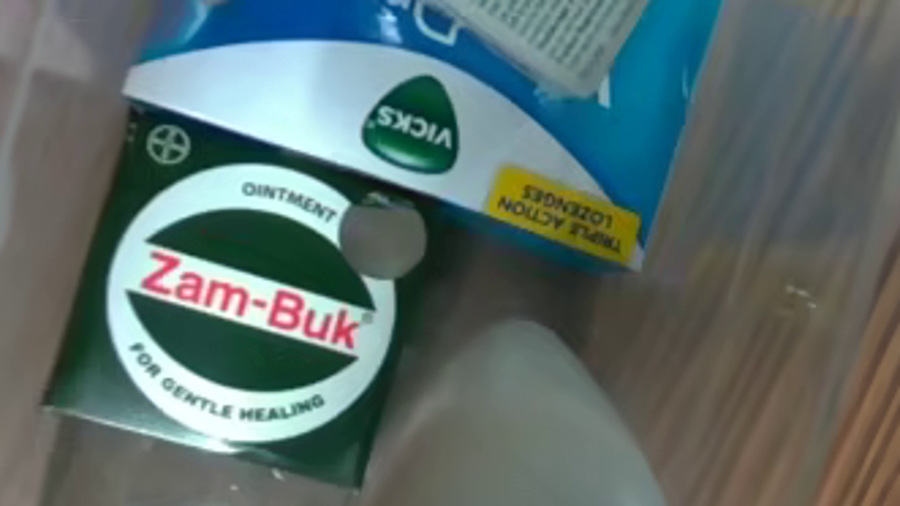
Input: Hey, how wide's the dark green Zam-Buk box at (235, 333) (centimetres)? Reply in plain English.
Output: Somewhere near 6.2 centimeters.
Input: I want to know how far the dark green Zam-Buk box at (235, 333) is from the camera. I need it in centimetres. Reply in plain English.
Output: Close to 17.6 centimeters.
